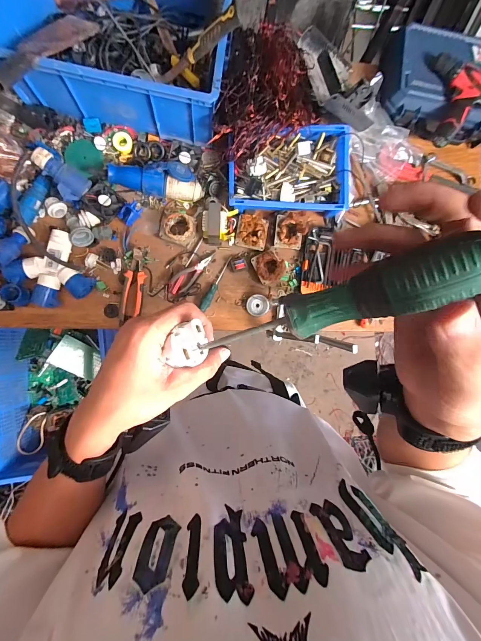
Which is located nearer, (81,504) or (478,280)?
(478,280)

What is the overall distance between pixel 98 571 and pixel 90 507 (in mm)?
88

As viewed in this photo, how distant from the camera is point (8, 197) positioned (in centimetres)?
67.8

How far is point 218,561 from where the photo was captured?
0.199 meters

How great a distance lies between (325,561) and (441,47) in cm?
116.1

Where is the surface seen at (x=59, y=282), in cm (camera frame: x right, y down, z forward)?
(-45.8, -9.7, 73.2)

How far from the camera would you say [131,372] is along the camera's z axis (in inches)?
8.59

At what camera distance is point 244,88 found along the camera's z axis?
63.0 centimetres

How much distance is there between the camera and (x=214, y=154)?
80.7 centimetres

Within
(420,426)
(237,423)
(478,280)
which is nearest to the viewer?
(478,280)

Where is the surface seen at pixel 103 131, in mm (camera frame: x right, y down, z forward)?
(-353, -489, 748)

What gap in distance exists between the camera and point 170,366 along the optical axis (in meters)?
0.236

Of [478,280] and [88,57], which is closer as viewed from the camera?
[478,280]

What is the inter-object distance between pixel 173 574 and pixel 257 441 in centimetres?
15.6

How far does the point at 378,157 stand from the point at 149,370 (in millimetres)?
972

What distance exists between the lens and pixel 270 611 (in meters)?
0.177

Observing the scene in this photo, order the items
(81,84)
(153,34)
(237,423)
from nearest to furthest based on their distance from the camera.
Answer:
(237,423) → (81,84) → (153,34)

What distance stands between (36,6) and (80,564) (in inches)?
43.61

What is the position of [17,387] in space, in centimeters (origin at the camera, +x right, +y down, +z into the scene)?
(-93.6, 28.1, 121.7)

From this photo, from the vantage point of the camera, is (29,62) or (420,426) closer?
(420,426)

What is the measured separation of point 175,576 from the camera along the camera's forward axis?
0.195 m

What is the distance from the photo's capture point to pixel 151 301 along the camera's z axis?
78.2 centimetres

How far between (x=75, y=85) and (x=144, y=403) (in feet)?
2.577
